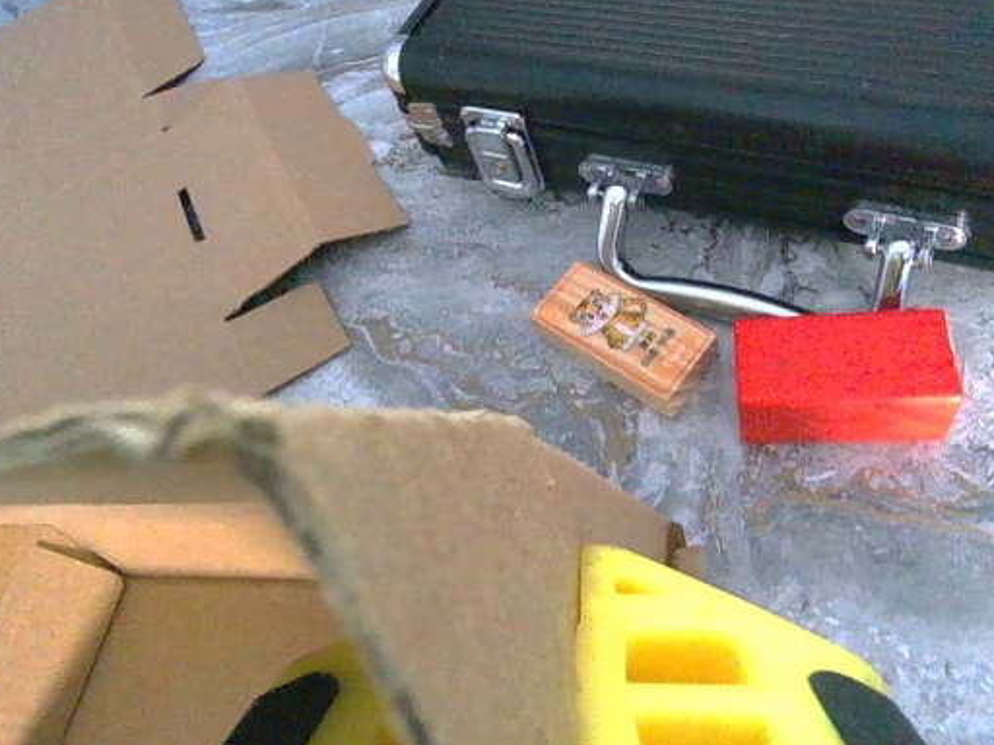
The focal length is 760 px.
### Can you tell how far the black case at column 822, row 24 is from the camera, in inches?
9.5 in.

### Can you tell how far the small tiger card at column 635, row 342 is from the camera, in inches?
9.9 in.

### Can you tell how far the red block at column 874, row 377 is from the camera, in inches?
8.3 in.

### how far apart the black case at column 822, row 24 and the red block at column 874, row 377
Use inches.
That's roughly 4.5 in.

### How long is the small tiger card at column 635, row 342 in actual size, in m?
About 0.061 m.

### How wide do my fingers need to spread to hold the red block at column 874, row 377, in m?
0.038 m

